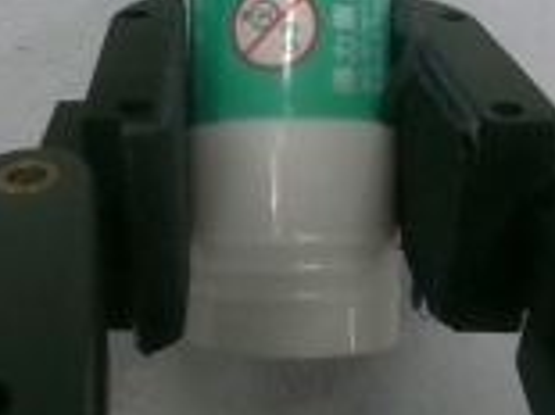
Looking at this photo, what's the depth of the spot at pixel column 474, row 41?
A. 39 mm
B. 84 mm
B. 84 mm

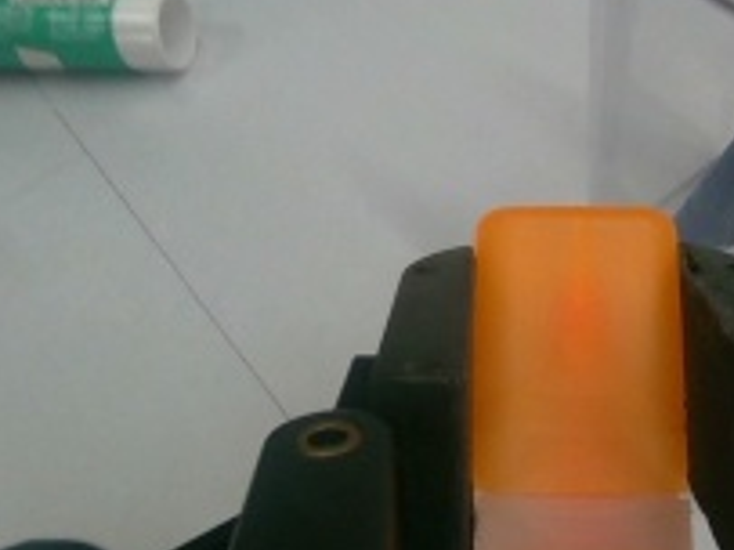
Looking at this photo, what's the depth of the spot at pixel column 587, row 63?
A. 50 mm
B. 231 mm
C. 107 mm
B. 231 mm

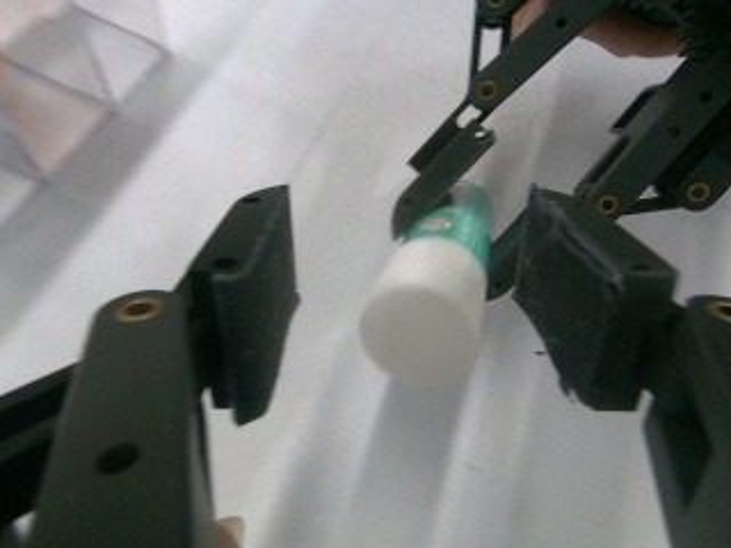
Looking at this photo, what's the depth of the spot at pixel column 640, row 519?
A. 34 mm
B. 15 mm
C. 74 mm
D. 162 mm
D. 162 mm

